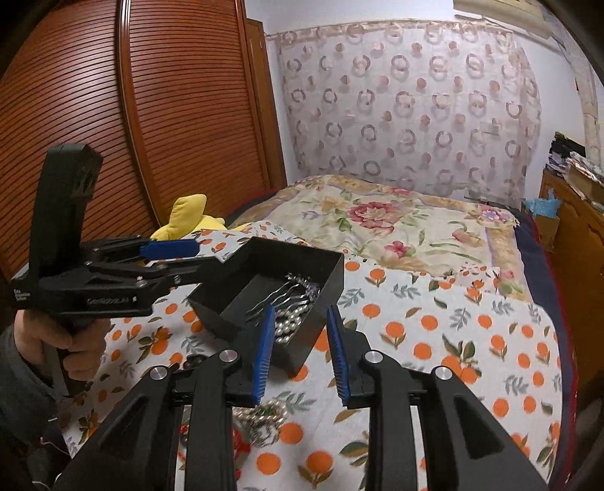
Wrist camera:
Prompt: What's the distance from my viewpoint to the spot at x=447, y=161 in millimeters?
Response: 1509

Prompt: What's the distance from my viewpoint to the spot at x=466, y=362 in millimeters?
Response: 171

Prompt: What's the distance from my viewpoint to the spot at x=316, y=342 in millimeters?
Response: 230

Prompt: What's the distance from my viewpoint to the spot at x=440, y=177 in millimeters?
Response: 1621

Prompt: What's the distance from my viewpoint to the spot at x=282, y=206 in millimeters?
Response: 1103

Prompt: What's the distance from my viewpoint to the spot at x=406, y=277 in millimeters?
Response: 286

